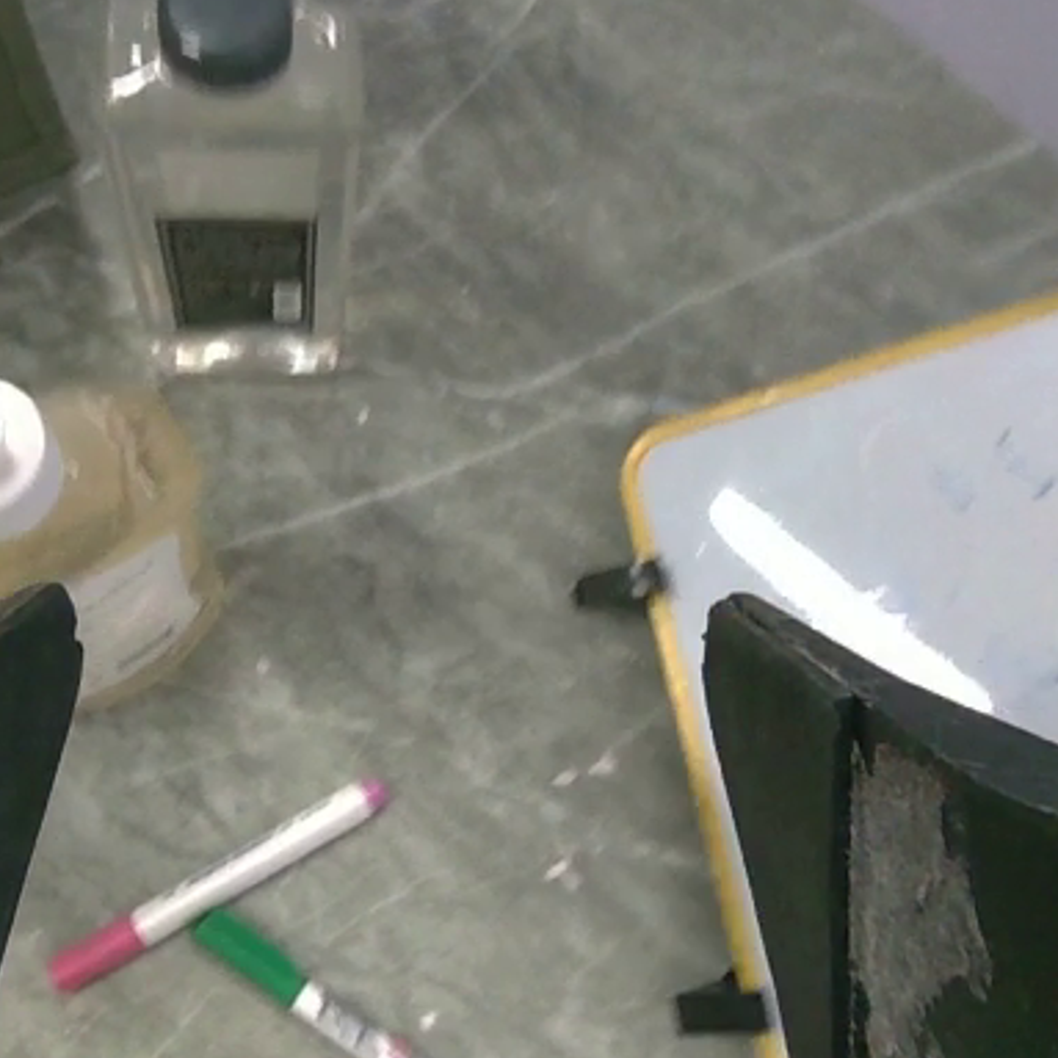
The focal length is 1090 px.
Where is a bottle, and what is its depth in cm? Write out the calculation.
Position in the image: (230, 125)
Edges: (109, 165), (354, 165)
Size in pixels = 354 - 109 = 245 px
Physical size ~ 7.1 cm
Distance from the camera = focal length * physical size / size in pixels = 1090 * 7.1 / 245 = 31.6 cm
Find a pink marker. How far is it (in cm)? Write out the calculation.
Position in the image: (360, 802)
Edges: (53, 981), (385, 789)
Size in pixels = sqrt((385 - 53)**2 + (981 - 789)**2) = 384 px
Physical size ~ 12.3 cm
Distance from the camera = focal length * physical size / size in pixels = 1090 * 12.3 / 384 = 34.9 cm
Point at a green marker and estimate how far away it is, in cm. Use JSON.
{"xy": [225, 935], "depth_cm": 35.8}
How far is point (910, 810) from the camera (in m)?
0.090
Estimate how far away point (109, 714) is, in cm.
38.8
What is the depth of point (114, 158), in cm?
30.9
